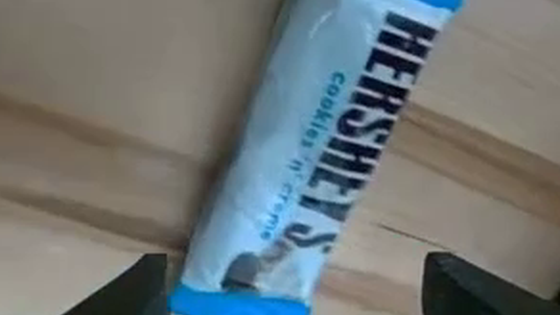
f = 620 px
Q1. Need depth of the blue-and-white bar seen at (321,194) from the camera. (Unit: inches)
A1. 5.1 in.

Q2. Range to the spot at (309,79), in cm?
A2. Looks like 12.0 cm.

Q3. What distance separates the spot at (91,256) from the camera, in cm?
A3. Its depth is about 13.3 cm.

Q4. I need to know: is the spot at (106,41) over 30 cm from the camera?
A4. nope

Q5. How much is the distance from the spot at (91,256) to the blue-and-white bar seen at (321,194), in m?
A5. I get 0.051 m.

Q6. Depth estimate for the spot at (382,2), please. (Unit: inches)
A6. The depth is 4.6 in.

